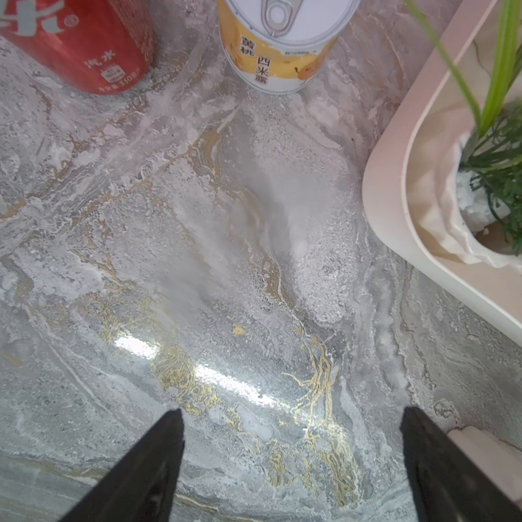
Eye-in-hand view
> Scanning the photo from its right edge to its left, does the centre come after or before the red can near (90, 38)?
before
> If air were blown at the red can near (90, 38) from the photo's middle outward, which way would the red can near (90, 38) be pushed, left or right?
left
